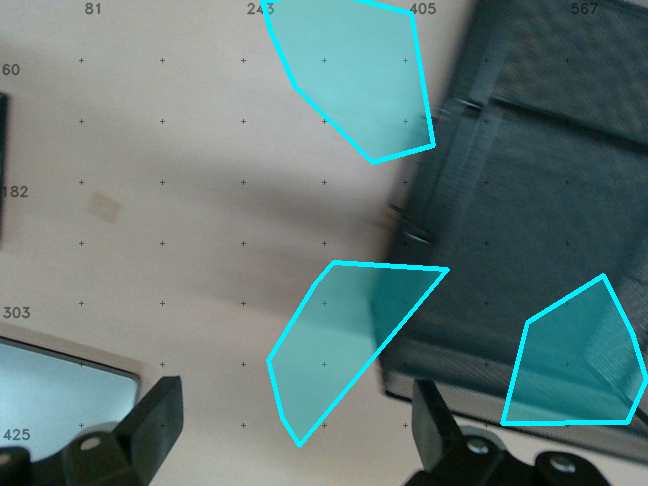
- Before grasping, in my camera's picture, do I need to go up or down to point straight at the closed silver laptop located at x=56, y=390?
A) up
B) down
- B
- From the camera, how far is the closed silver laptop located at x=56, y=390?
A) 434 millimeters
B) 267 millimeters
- A
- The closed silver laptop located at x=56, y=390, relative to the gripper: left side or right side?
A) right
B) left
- B
